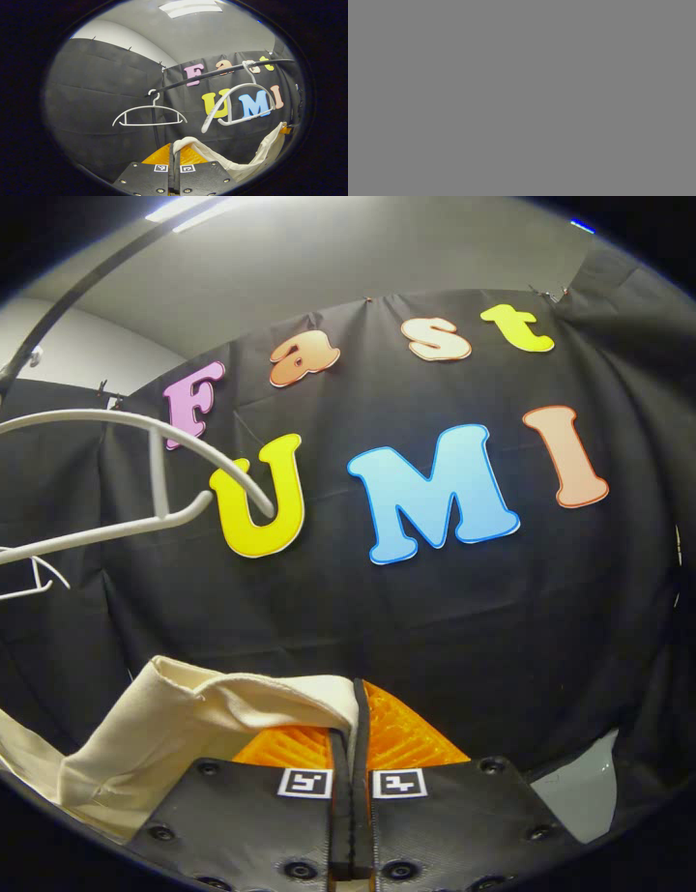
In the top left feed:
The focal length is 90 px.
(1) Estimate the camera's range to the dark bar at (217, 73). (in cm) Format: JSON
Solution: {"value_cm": 26.0}
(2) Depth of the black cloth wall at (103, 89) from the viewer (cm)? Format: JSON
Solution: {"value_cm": 56.7}
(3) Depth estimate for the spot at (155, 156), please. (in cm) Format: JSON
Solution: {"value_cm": 8.5}
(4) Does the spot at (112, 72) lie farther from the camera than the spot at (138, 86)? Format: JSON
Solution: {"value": false}
